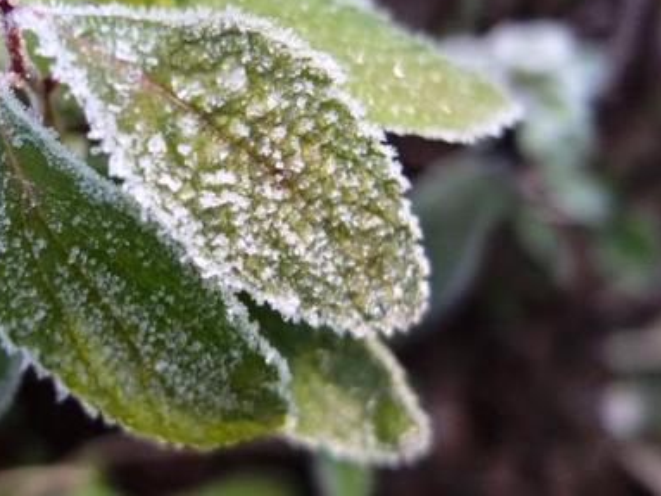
Query: Distance between the green leaf seen at (247,158) and pixel (100,101) please
(in mm)
Result: Approx. 15 mm
Query: Check: the green leaf seen at (247,158) nearer than 76 mm to camera? (Y/N)
Result: N
Query: I'd like the distance from the camera to pixel (100,101). (in mm)
Result: Approx. 177 mm
Query: Find the distance between pixel (354,277) and the camera. (in mm)
Result: Approx. 175 mm
Query: Distance of pixel (211,61) from the lens, in mm?
Result: Approx. 177 mm
Query: Distance, pixel (354,277) to pixel (211,61), in mm?
Result: Approx. 25 mm
Query: Guess how far pixel (95,270) is from the lens. (in mm)
Result: Approx. 181 mm
